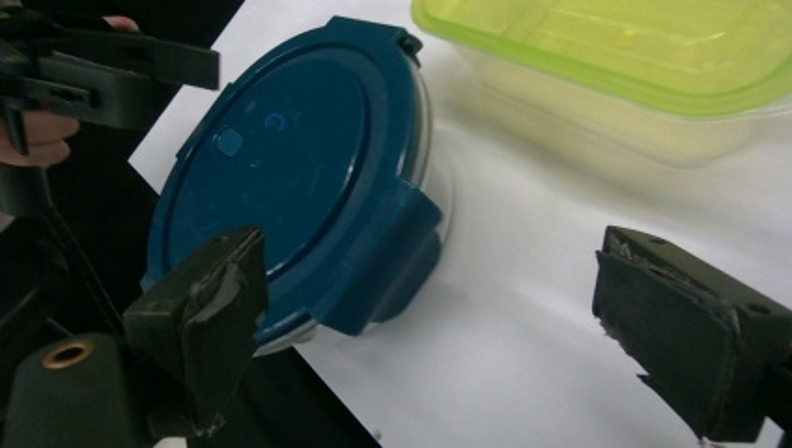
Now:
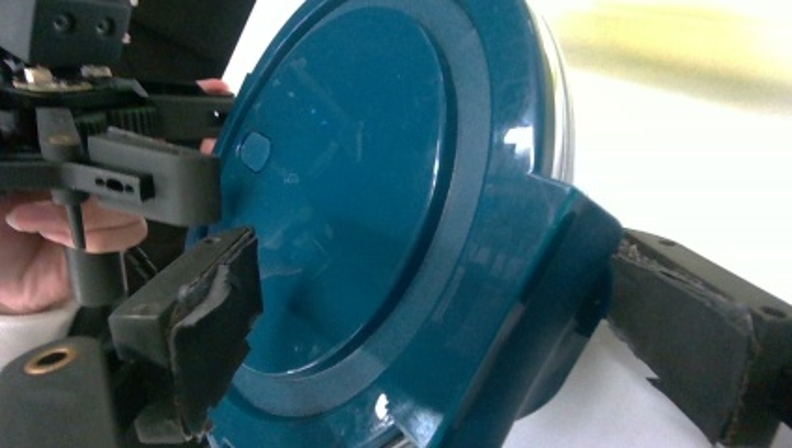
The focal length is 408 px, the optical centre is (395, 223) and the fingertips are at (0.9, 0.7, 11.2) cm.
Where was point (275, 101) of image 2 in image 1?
[250, 108]
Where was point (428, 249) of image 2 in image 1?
[337, 217]
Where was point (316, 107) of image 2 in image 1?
[281, 118]
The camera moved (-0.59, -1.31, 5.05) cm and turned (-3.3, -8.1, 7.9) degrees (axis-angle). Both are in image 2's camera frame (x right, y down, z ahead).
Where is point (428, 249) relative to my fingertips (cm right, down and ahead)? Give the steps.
Match in image 1: (337, 217)
Lens distortion: small
Without the rotation = (337, 217) rotated by (3.3, 8.1, -7.9) degrees = (393, 198)
Shift in y = 198 - 249 = -51 px
Pixels from centre = 198 - 223 = -25 px
Depth = (focal length · move down - pixels from centre · move ahead) / shift = (408 · (-1.31) - (-25) · 5.05) / (-51) = (-534.48 - (-126.25)) / (-51) = -408.23 / (-51) = 8.0 cm
Right of the camera = (x - centre x) · depth / focal length = (428 - 395) · 8.0 / 408 = 0.6 cm
Down from the camera = (y - centre y) · depth / focal length = (249 - 223) · 8.0 / 408 = 0.5 cm
Offset = (right, down, depth) - fingertips = (0.6, 0.5, 8.0) - (0.9, 0.7, 11.2) = (-0.3, -0.2, -3.2) cm
Between the fingers? maybe
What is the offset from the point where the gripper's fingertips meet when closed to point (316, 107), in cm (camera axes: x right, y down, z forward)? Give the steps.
Match in image 1: (281, 118)
Lens distortion: small
Without the rotation = (281, 118) rotated by (3.3, 8.1, -7.9) degrees = (325, 109)
Shift in x = 325 - 316 = 9 px, too small to triangulate
Depth ≈ 12.2 cm
Right of the camera = (x - centre x) · depth / focal length = (316 - 395) · 12.2 / 408 = -2.4 cm
Down from the camera = (y - centre y) · depth / focal length = (107 - 223) · 12.2 / 408 = -3.5 cm
Offset = (right, down, depth) - fingertips = (-2.4, -3.5, 12.2) - (0.9, 0.7, 11.2) = (-3.3, -4.2, 1.0) cm
Between the fingers? no
